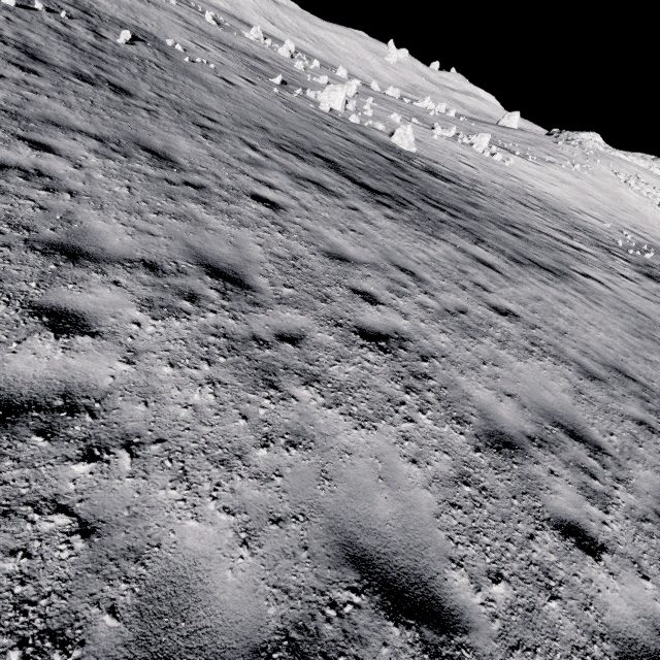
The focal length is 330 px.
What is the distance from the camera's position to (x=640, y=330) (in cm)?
1115

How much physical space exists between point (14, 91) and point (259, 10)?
87217 millimetres

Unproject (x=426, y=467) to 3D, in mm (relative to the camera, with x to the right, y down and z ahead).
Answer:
(1032, 1474, 3533)

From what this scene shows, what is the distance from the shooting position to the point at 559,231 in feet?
63.7

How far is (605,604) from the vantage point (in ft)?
10.3

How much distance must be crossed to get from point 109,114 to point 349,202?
582cm

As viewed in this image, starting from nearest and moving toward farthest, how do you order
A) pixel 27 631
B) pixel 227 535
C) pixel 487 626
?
pixel 27 631 → pixel 227 535 → pixel 487 626

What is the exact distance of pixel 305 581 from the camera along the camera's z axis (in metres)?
2.38

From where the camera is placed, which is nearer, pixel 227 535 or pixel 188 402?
pixel 227 535

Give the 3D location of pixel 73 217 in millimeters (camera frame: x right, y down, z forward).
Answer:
(-3367, -1484, 4336)

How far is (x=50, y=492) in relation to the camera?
2.21m

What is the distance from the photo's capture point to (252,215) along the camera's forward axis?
6.34 m

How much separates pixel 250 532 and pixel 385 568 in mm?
1127

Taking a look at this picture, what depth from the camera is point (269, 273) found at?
5.10 meters

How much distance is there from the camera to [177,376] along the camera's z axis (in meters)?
3.20

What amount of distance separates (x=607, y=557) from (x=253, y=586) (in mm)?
3839

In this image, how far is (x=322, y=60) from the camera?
62.4 m

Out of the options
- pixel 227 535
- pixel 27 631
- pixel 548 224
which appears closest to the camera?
pixel 27 631

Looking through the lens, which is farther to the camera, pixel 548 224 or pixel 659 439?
pixel 548 224

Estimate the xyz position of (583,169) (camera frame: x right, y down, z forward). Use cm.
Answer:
(3232, -2047, 4212)

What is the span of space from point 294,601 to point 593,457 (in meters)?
4.82

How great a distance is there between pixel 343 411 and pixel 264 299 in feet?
6.36

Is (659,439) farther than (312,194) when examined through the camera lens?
No
